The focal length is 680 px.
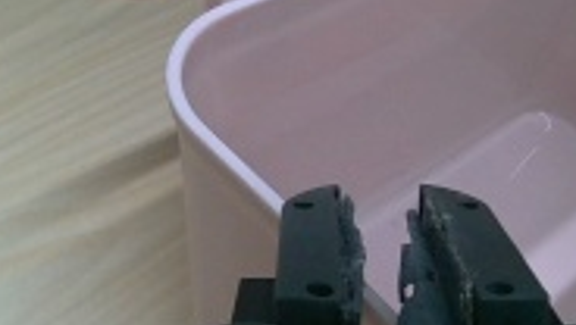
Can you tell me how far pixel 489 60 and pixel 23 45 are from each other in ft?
0.676

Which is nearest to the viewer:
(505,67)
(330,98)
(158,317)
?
(330,98)

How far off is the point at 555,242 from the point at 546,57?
7.7 cm

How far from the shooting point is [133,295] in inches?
9.48

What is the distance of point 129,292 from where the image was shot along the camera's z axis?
0.792 ft

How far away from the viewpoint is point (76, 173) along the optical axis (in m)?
0.273

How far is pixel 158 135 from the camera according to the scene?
11.43 inches

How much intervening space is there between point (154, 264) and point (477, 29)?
141mm

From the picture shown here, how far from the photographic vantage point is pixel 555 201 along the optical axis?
11.17 inches

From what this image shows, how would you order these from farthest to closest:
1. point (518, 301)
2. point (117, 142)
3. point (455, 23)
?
point (117, 142) > point (455, 23) > point (518, 301)

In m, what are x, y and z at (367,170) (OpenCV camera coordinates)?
(0.029, 0.003, 0.243)

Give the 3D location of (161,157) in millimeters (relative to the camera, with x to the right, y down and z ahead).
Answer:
(-52, -2, 283)

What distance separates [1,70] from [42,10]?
42 millimetres

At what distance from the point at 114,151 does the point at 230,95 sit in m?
0.135

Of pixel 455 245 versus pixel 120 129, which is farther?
pixel 120 129

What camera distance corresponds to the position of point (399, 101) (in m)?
0.225

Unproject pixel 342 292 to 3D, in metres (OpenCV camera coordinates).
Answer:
(0.006, 0.015, 0.078)

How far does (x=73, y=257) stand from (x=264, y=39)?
0.434 feet

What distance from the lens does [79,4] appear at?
1.111 ft

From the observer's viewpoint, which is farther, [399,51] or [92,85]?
[92,85]

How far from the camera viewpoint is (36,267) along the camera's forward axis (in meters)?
0.245

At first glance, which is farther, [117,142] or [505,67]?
[117,142]

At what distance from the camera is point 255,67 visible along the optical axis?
0.163 metres
